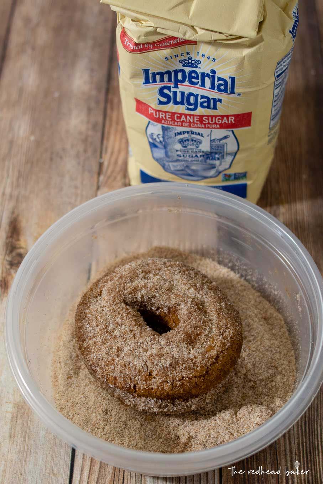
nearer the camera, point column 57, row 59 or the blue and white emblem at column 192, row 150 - The blue and white emblem at column 192, row 150
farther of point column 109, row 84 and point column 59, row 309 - Point column 109, row 84
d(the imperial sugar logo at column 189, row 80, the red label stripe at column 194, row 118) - 0.029 metres
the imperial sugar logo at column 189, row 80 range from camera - 0.513 metres
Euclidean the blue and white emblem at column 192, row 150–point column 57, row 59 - 0.204 metres
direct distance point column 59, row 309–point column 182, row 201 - 0.118 metres
